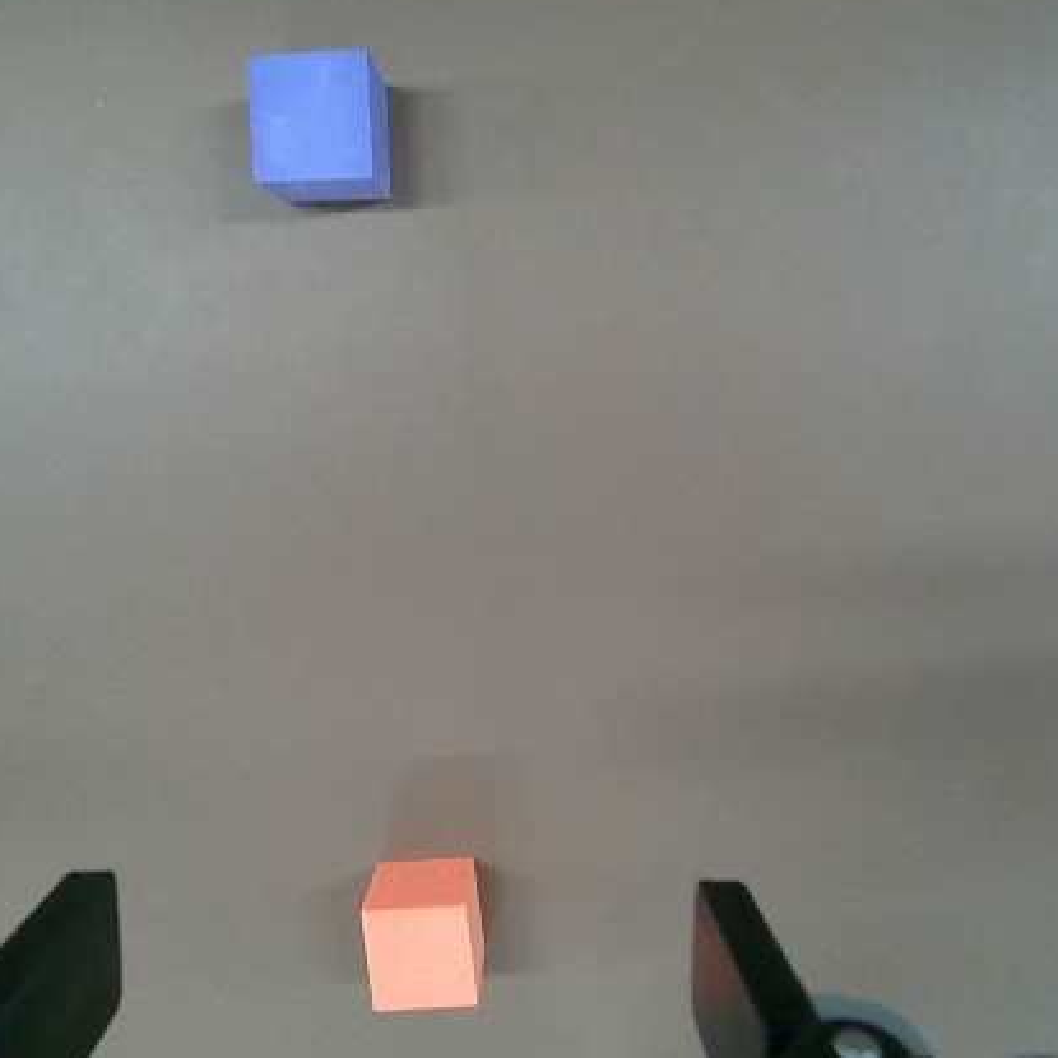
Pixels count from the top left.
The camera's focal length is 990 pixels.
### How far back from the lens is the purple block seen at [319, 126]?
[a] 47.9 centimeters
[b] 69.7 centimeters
a

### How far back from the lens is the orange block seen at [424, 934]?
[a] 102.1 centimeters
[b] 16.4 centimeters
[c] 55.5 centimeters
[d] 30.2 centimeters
c

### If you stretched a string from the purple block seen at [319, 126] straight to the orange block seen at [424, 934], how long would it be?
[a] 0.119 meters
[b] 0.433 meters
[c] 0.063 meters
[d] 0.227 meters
b

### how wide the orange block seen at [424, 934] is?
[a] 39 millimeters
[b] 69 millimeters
b

